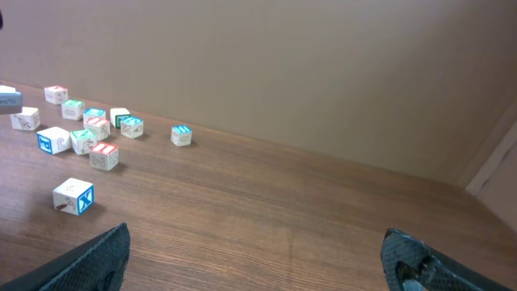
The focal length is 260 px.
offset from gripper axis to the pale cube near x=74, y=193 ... Left 21.4cm / down 10.7cm.
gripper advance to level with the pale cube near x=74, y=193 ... 18.0cm.
